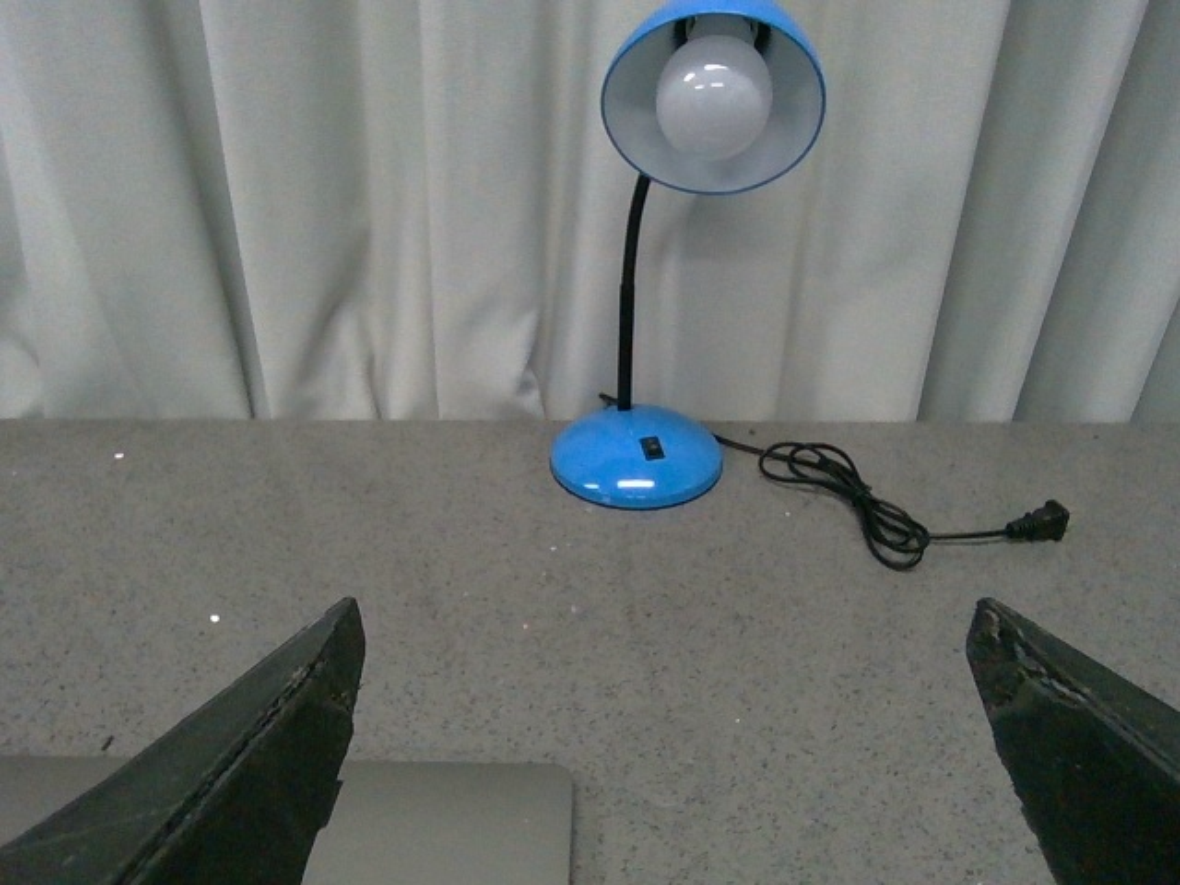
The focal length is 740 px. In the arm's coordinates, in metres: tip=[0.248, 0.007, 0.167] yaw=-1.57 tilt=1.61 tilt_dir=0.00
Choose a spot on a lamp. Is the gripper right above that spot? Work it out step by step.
Lamp: pixel (714, 100)
Spot straight below the gripper: below the image
Error right in the image ~ 0.054 m
Error up in the image ~ 0.321 m
Image right, in the arm's axes = (cos(yaw), sin(yaw)) = (cos(-1.57), sin(-1.57)) = (0.001, -1.000)
Image up, in the arm's axes = (-sin(yaw), cos(yaw)) = (1.000, 0.001)
Move = error right * image right + error up * image up = 0.054 * (0.001, -1.000) + 0.321 * (1.000, 0.001) = (0.321, -0.054) m
New position = tip + move = (0.248, 0.007) + (0.321, -0.054) = (0.569, -0.047) m
Length of the move = sqrt(0.321**2 + (-0.054)**2) = 0.326 m
Lined up (within 0.02 m)? 0.326 >= 0.02, so no
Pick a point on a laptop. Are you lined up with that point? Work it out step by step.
Laptop: pixel (498, 837)
Spot straight below the gripper: below the image
Error right in the image ~ -0.055 m
Error up in the image ~ 0.126 m
Image right, in the arm's axes = (cos(yaw), sin(yaw)) = (cos(-1.57), sin(-1.57)) = (0.001, -1.000)
Image up, in the arm's axes = (-sin(yaw), cos(yaw)) = (1.000, 0.001)
Move = error right * image right + error up * image up = -0.055 * (0.001, -1.000) + 0.126 * (1.000, 0.001) = (0.126, 0.055) m
New position = tip + move = (0.248, 0.007) + (0.126, 0.055) = (0.374, 0.062) m
Length of the move = sqrt(0.126**2 + 0.055**2) = 0.137 m
Lined up (within 0.02 m)? 0.137 >= 0.02, so no
